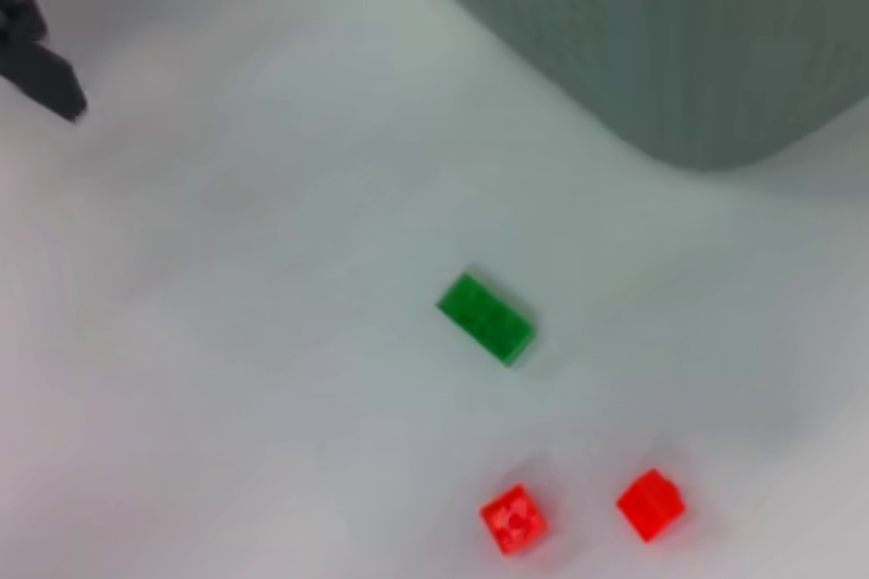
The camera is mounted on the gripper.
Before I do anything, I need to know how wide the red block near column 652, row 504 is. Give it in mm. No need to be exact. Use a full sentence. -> For the red block near column 652, row 504, the width is 19 mm.
